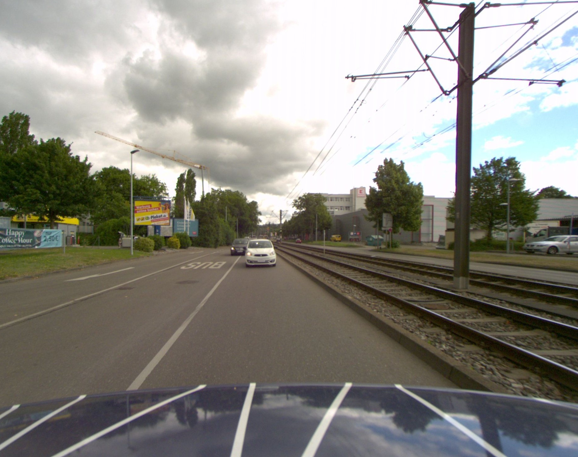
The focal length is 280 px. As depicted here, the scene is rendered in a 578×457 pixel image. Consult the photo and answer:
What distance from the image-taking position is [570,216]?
212ft

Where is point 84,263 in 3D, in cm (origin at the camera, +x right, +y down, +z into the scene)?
(-1116, 187, 1396)

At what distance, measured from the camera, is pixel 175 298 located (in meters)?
7.80

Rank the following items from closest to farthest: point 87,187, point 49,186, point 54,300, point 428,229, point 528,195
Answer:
1. point 54,300
2. point 49,186
3. point 87,187
4. point 528,195
5. point 428,229

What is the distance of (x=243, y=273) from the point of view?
13.2m

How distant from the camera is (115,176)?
60.3 m

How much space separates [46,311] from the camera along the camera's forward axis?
6032 millimetres

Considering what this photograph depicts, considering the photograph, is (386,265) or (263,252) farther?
(386,265)

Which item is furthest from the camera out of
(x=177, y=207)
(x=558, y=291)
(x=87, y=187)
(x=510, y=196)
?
(x=177, y=207)

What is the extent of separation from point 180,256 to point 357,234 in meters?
36.6

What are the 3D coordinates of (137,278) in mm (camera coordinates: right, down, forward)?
(-6561, 2150, 11290)

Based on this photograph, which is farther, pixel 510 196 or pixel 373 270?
pixel 510 196

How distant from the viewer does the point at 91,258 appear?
1544cm

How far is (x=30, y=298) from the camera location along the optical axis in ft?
23.7

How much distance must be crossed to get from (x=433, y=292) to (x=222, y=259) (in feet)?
53.0

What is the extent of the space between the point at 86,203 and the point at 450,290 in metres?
24.3

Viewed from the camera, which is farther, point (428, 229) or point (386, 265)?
point (428, 229)

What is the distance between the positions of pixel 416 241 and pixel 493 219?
31322 millimetres

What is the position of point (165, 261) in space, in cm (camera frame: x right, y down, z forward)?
(-915, 237, 1960)

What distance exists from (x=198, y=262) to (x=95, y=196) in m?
10.2

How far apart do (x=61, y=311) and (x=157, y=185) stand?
63.9 metres

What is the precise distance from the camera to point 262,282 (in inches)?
409

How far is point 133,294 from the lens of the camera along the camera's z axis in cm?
829
